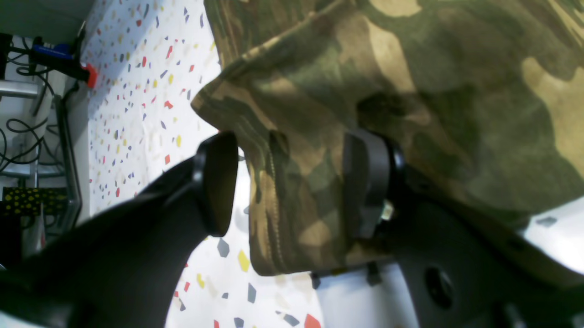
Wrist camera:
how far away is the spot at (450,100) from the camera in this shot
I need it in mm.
94 millimetres
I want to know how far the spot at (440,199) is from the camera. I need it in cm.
7.0 centimetres
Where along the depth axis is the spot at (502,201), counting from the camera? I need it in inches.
3.4 inches
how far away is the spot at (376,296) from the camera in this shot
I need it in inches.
4.4 inches
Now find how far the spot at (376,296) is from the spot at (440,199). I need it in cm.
6.6 centimetres
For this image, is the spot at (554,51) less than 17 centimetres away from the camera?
yes
